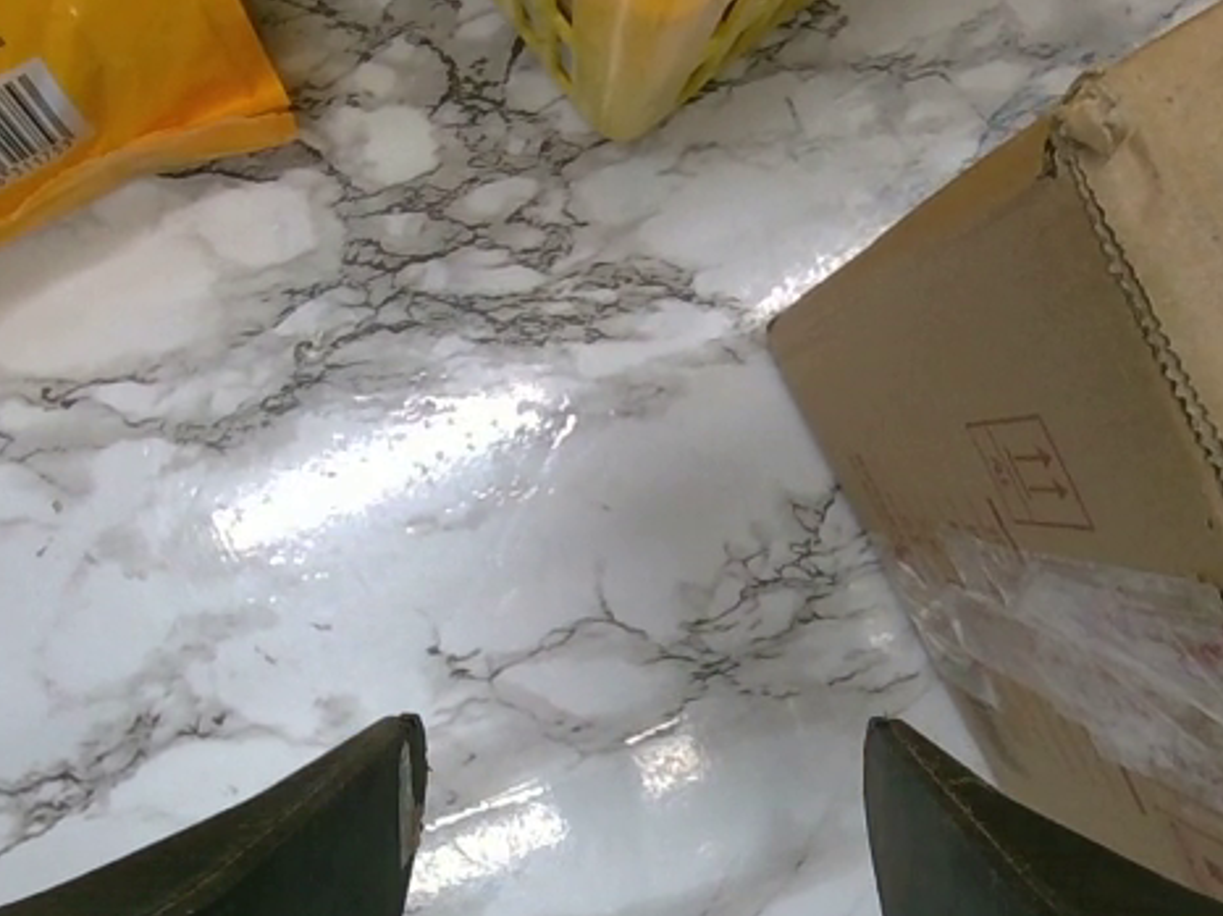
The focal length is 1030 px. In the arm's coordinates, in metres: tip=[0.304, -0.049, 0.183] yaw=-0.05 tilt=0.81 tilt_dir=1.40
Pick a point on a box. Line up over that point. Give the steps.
Box: at (1158, 402)
Going straight down, the gripper lands at: (594, 631)
Gap right in the image ≈ 0.068 m
Gap up in the image ≈ 0.047 m
Image right, in the arm's axes = (cos(yaw), sin(yaw)) = (cos(-0.05), sin(-0.05)) = (0.999, -0.050)
Image up, in the arm's axes = (-sin(yaw), cos(yaw)) = (0.050, 0.999)
Move = gap right × image right + gap up × image up = 0.068 × (0.999, -0.050) + 0.047 × (0.050, 0.999) = (0.070, 0.044) m
Goal = tip + move = (0.304, -0.049) + (0.070, 0.044) = (0.374, -0.005) m
Distance to move = √(0.070² + 0.044²) = 0.083 m
Lined up before moving (within 0.02 m)? 0.083 ≥ 0.02, so no
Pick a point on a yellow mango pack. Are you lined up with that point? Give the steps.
Yellow mango pack: at (3, 93)
Going straight down, the gripper lands at: (594, 631)
Gap right in the image ≈ -0.134 m
Gap up in the image ≈ 0.127 m
Image right, in the arm's axes = (cos(yaw), sin(yaw)) = (cos(-0.05), sin(-0.05)) = (0.999, -0.050)
Image up, in the arm's axes = (-sin(yaw), cos(yaw)) = (0.050, 0.999)
Move = gap right × image right + gap up × image up = -0.134 × (0.999, -0.050) + 0.127 × (0.050, 0.999) = (-0.128, 0.134) m
Goal = tip + move = (0.304, -0.049) + (-0.128, 0.134) = (0.176, 0.085) m
Distance to move = √((-0.128)² + 0.134²) = 0.185 m
Lined up (within 0.02 m)? 0.185 ≥ 0.02, so no
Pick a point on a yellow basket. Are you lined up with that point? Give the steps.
Yellow basket: at (633, 40)
Going straight down, the gripper lands at: (594, 631)
Gap right in the image ≈ 0.004 m
Gap up in the image ≈ 0.124 m
Image right, in the arm's axes = (cos(yaw), sin(yaw)) = (cos(-0.05), sin(-0.05)) = (0.999, -0.050)
Image up, in the arm's axes = (-sin(yaw), cos(yaw)) = (0.050, 0.999)
Move = gap right × image right + gap up × image up = 0.004 × (0.999, -0.050) + 0.124 × (0.050, 0.999) = (0.010, 0.124) m
Goal = tip + move = (0.304, -0.049) + (0.010, 0.124) = (0.314, 0.075) m
Distance to move = √(0.010² + 0.124²) = 0.124 m
Lined up (within 0.02 m)? 0.124 ≥ 0.02, so no
